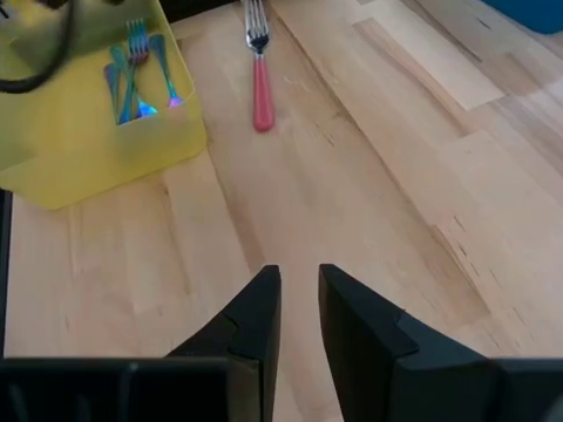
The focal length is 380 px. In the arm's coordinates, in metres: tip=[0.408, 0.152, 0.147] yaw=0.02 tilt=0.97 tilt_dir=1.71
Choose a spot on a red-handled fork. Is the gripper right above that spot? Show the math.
Red-handled fork: at (258, 29)
Going straight down, the gripper lands at: (328, 383)
Offset right in the picture ≈ -0.046 m
Offset up in the picture ≈ 0.392 m
Picture right, in the arm's axes = (cos(yaw), sin(yaw)) = (cos(0.02), sin(0.02)) = (1.000, 0.020)
Picture up, in the arm's axes = (-sin(yaw), cos(yaw)) = (-0.020, 1.000)
Move = offset right · picture right + offset up · picture up = -0.046 · (1.000, 0.020) + 0.392 · (-0.020, 1.000) = (-0.054, 0.391) m
Target = tip + move = (0.408, 0.152) + (-0.054, 0.391) = (0.354, 0.543) m
Distance to move = √((-0.054)² + 0.391²) = 0.395 m
Lined up (within 0.02 m)? 0.395 ≥ 0.02, so no
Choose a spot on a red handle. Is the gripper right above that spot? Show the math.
Red handle: at (263, 97)
Going straight down, the gripper lands at: (328, 383)
Offset right in the picture ≈ -0.040 m
Offset up in the picture ≈ 0.266 m
Picture right, in the arm's axes = (cos(yaw), sin(yaw)) = (cos(0.02), sin(0.02)) = (1.000, 0.020)
Picture up, in the arm's axes = (-sin(yaw), cos(yaw)) = (-0.020, 1.000)
Move = offset right · picture right + offset up · picture up = -0.040 · (1.000, 0.020) + 0.266 · (-0.020, 1.000) = (-0.045, 0.265) m
Target = tip + move = (0.408, 0.152) + (-0.045, 0.265) = (0.363, 0.417) m
Distance to move = √((-0.045)² + 0.265²) = 0.269 m
Lined up (within 0.02 m)? 0.269 ≥ 0.02, so no
